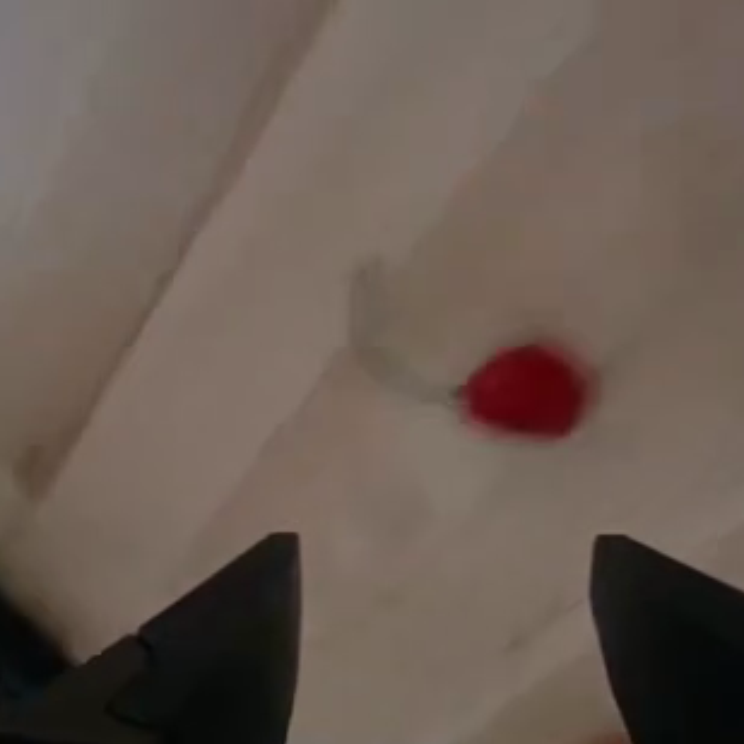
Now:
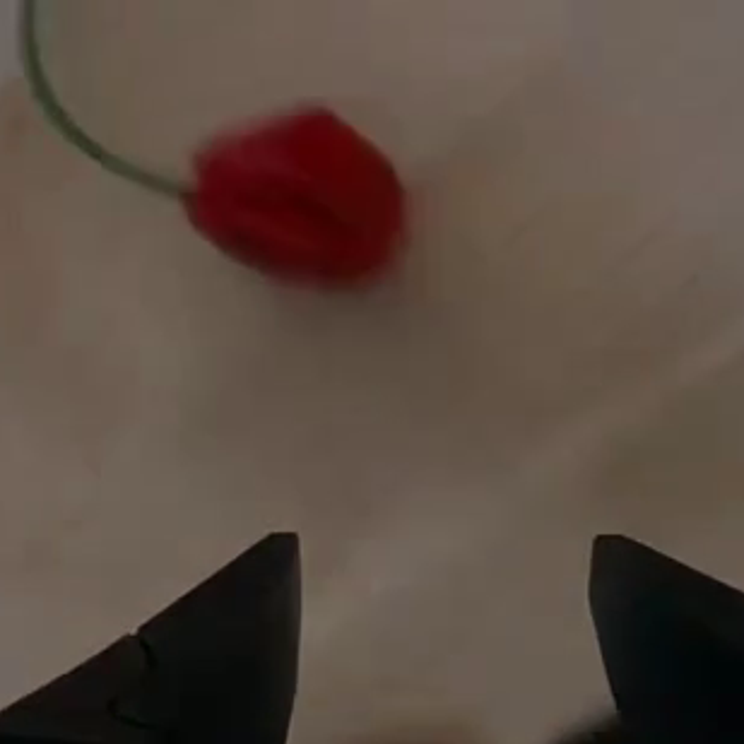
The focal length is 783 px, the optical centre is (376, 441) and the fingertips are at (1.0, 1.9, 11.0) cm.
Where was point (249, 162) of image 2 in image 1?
[486, 386]
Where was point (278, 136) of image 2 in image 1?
[502, 365]
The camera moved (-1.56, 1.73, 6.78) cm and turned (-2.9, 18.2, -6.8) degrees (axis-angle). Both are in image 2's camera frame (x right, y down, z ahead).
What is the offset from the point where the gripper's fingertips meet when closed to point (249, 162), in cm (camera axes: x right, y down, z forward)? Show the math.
In image 1: (486, 386)
Lens distortion: small
Corrected for the turn = (486, 386) rotated by (2.9, -18.2, 6.8) degrees = (244, 344)
Disparity in y = 344 − 162 = 182 px
Pixels from centre = 344 − 441 = -97 px
Depth = (focal length × move down − pixels from centre × move ahead) ÷ disparity = (783 × 1.73 − (-97) × 6.78) ÷ 182 = (1354.59 − (-657.66)) ÷ 182 = 2012.25 ÷ 182 = 11.1 cm
Right of the camera = (x − centre x) × depth ÷ focal length = (249 − 376) × 11.1 ÷ 783 = -1.8 cm
Down from the camera = (y − centre y) × depth ÷ focal length = (162 − 441) × 11.1 ÷ 783 = -4.0 cm
From the fingertips = (right, down, depth) − fingertips = (-1.8, -4.0, 11.1) − (1.0, 1.9, 11.0) = (-2.8, -5.9, 0.1) cm
Between the fingers? no
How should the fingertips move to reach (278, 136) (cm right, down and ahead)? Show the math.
In image 1: (502, 365)
Lens distortion: small
Corrected for the turn = (502, 365) rotated by (2.9, -18.2, 6.8) degrees = (262, 325)
Disparity in y = 325 − 136 = 189 px
Pixels from centre = 325 − 441 = -116 px
Depth = (focal length × move down − pixels from centre × move ahead) ÷ disparity = (783 × 1.73 − (-116) × 6.78) ÷ 189 = (1354.59 − (-786.48)) ÷ 189 = 2141.07 ÷ 189 = 11.3 cm
Right of the camera = (x − centre x) × depth ÷ focal length = (278 − 376) × 11.3 ÷ 783 = -1.4 cm
Down from the camera = (y − centre y) × depth ÷ focal length = (136 − 441) × 11.3 ÷ 783 = -4.4 cm
From the fingertips = (right, down, depth) − fingertips = (-1.4, -4.4, 11.3) − (1.0, 1.9, 11.0) = (-2.4, -6.3, 0.3) cm
Between the fingers? no
